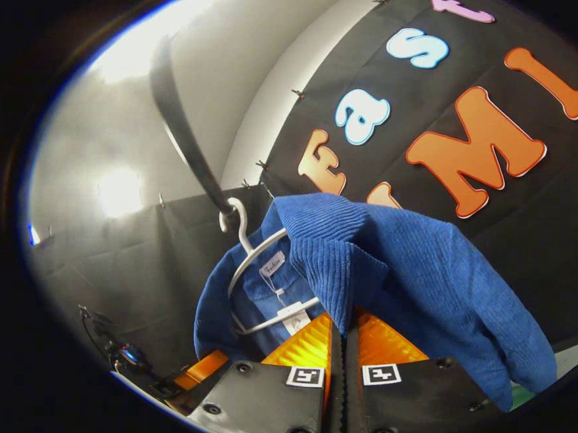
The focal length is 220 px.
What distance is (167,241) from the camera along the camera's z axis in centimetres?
85.6

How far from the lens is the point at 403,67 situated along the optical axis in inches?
18.77

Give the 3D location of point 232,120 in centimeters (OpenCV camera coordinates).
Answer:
(-77.4, -131.8, 233.2)

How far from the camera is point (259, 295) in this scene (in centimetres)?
26.7

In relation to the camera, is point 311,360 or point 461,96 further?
point 461,96

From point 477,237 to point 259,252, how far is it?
2.140 feet

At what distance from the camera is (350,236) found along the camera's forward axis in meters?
0.15

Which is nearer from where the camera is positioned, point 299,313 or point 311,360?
point 311,360

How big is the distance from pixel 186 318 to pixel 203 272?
0.802ft

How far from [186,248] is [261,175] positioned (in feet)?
2.54

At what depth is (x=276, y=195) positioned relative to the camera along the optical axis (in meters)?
1.33

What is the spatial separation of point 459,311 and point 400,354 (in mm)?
94

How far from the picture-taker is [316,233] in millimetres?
151

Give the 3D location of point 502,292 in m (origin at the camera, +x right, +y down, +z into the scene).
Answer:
(0.161, 0.072, 0.092)

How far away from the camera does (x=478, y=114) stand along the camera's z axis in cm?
35.3

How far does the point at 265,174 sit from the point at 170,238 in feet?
2.52

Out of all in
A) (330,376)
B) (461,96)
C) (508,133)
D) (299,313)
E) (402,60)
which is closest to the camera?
(330,376)

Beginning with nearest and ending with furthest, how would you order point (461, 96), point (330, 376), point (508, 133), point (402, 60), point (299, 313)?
point (330, 376) < point (299, 313) < point (508, 133) < point (461, 96) < point (402, 60)

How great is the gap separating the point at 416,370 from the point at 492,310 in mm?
113

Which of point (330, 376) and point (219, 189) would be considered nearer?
point (330, 376)

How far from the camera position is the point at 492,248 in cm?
42.8

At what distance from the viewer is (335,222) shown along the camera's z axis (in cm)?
15.6

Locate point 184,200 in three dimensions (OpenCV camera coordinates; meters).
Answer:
(-0.569, -0.094, 1.047)
